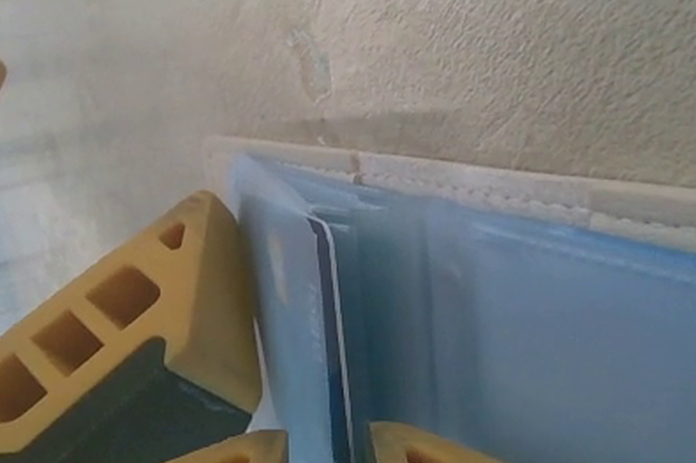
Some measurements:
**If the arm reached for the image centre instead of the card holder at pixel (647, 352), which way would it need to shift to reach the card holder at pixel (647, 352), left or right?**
right

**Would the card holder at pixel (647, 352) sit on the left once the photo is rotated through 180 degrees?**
yes

